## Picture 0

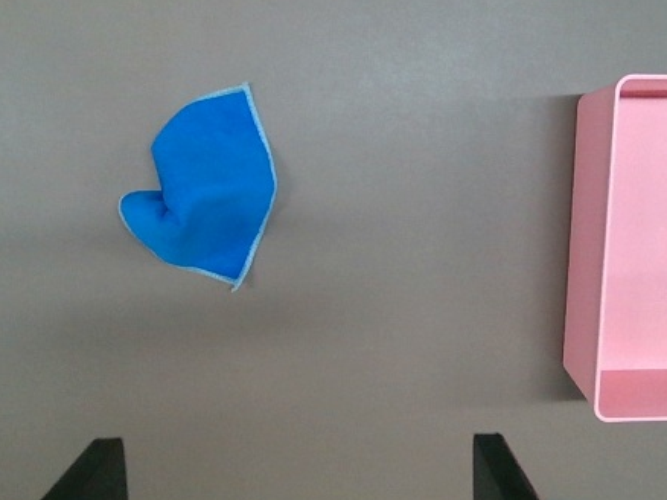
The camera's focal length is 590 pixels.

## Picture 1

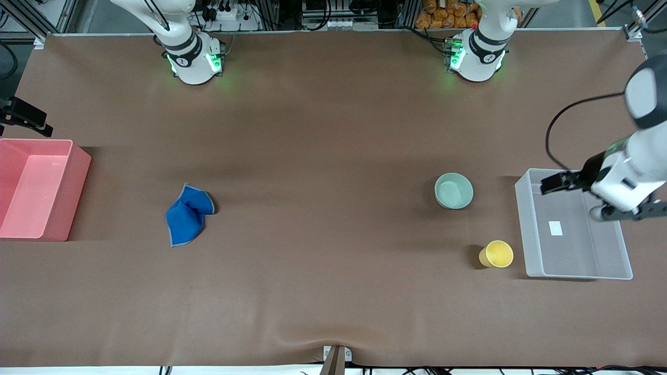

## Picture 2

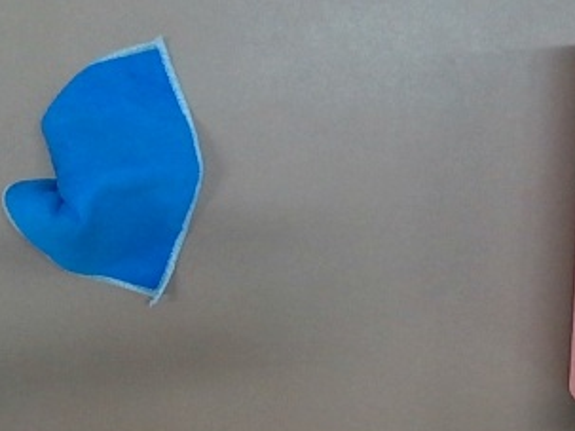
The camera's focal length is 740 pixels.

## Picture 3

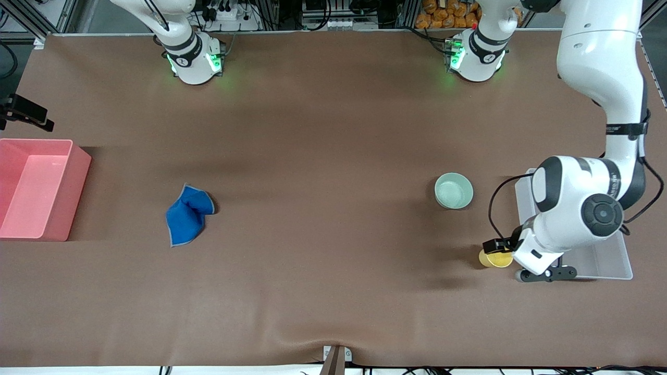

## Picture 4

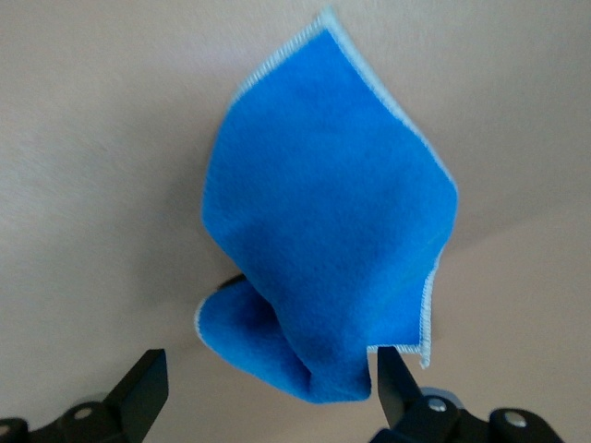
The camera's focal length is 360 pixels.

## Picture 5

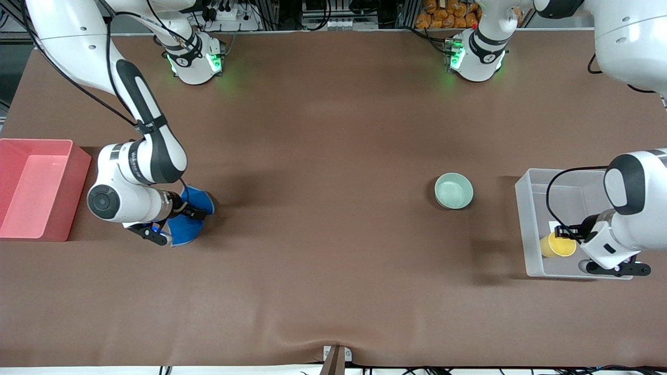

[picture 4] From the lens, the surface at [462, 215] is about 8.3 inches away.
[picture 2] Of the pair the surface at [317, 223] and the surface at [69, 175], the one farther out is the surface at [317, 223].
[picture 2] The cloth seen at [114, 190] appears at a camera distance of 21.2 inches.
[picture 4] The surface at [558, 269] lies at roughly 9.0 inches from the camera.
